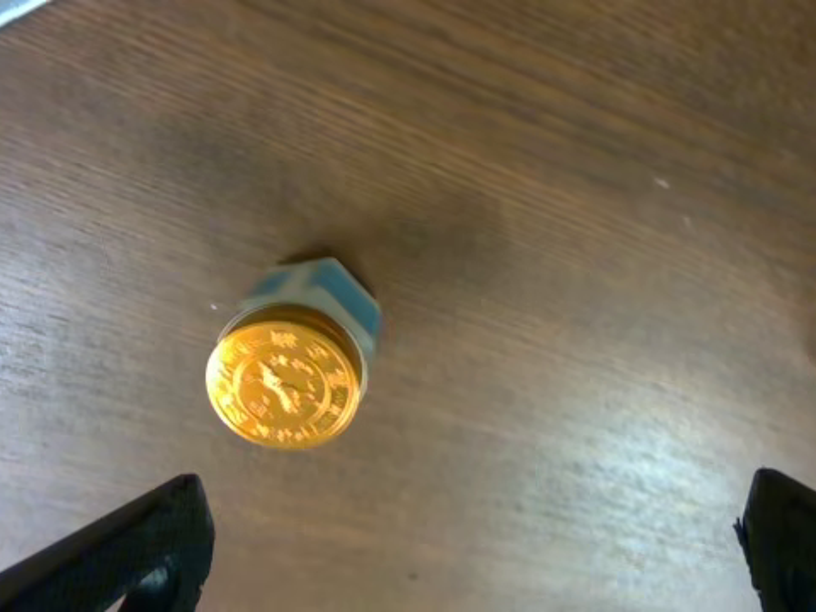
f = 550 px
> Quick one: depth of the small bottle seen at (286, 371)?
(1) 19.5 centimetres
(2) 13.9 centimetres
2
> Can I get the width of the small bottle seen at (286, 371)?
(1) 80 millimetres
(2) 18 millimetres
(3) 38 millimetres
3
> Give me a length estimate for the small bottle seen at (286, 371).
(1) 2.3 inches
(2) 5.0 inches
1
